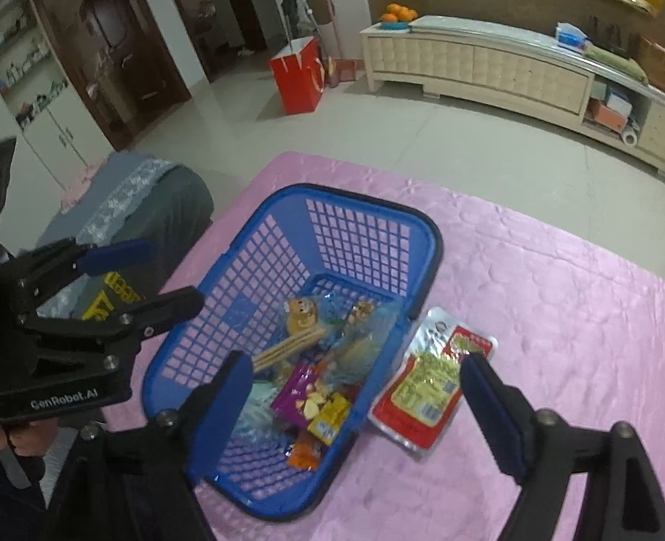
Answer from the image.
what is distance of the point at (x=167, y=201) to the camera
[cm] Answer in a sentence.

The point at (x=167, y=201) appears at a camera distance of 65.7 cm.

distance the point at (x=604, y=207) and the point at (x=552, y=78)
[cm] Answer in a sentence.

As the crow flies, the point at (x=604, y=207) to the point at (x=552, y=78) is 61.1 cm.

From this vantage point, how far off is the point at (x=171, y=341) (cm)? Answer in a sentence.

The point at (x=171, y=341) sits 24.5 cm from the camera.

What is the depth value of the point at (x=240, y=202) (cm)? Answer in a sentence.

The camera sees the point at (x=240, y=202) at a depth of 50.2 cm.

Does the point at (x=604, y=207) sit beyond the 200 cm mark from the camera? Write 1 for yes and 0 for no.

0

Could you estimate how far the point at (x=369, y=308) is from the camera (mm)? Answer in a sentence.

The distance from the camera to the point at (x=369, y=308) is 328 mm.

